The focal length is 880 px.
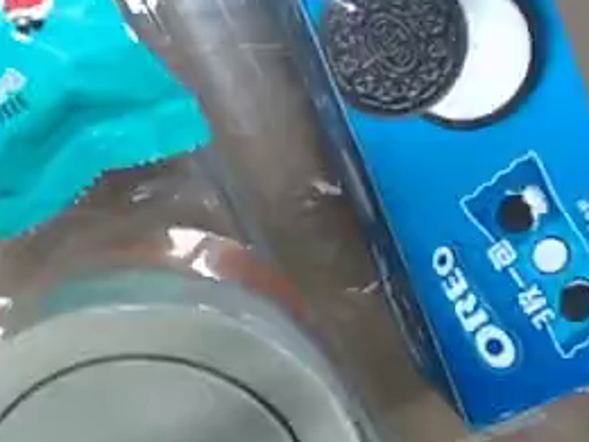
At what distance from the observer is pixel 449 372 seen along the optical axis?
9.46 inches

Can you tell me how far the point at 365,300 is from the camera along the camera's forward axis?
0.32 m

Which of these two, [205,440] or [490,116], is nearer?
[205,440]

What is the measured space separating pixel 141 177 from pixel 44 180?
11.5cm

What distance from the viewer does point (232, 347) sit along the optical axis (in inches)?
5.46

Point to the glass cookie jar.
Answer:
[177,273]

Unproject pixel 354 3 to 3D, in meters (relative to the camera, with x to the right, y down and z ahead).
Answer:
(0.015, -0.055, 0.223)

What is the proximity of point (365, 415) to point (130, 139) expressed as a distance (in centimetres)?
17.4

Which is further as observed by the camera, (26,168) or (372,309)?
(372,309)

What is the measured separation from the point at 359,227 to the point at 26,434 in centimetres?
17.7

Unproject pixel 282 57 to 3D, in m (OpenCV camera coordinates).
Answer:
(-0.005, -0.056, 0.304)

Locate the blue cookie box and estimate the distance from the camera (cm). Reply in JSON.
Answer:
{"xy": [461, 66], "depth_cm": 22.8}

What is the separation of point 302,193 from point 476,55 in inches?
3.94

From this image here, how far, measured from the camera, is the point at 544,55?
23.0cm

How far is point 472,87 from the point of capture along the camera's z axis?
0.751ft

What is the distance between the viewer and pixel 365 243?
316mm

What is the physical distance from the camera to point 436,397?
328 millimetres

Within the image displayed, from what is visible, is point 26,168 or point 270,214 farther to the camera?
point 270,214

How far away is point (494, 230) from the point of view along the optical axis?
0.771 feet
